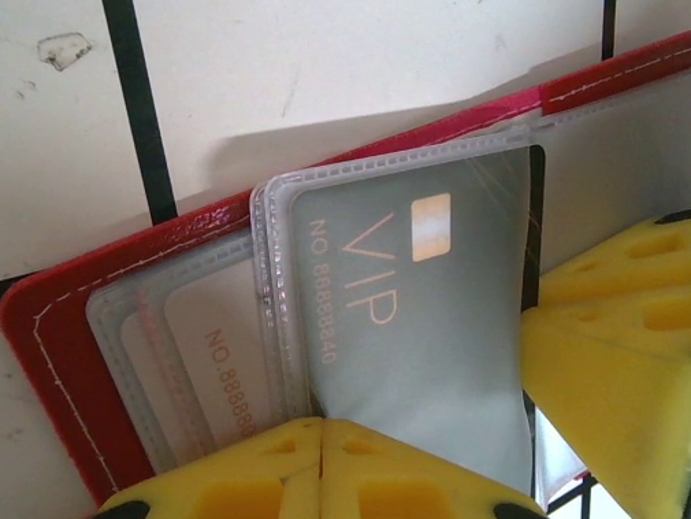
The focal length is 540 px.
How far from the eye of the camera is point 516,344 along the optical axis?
0.374 feet

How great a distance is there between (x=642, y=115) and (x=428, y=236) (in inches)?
2.54

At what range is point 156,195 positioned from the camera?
7.8cm

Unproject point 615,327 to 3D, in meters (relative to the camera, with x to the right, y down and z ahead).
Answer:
(0.046, 0.012, 0.096)

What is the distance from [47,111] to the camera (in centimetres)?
6.8

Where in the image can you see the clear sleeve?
(278, 211)

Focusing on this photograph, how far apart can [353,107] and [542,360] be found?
6.1 centimetres

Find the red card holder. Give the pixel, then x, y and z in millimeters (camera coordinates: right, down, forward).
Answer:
(54, 353), at (-40, 13, 73)

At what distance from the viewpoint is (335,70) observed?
88 millimetres

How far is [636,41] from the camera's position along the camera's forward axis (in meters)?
0.123

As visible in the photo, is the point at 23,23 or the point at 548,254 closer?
the point at 23,23

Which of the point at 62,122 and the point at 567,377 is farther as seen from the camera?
the point at 567,377

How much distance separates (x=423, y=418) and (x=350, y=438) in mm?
27

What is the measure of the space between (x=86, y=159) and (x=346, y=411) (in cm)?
5.9

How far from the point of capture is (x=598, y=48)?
0.118 metres

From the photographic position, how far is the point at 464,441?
0.112 m

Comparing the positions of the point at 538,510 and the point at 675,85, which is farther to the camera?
the point at 675,85

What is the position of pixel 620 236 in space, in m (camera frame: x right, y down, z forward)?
(0.063, -0.005, 0.127)

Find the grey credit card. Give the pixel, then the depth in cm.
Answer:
(424, 311), 9.9 cm

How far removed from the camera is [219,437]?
89 mm
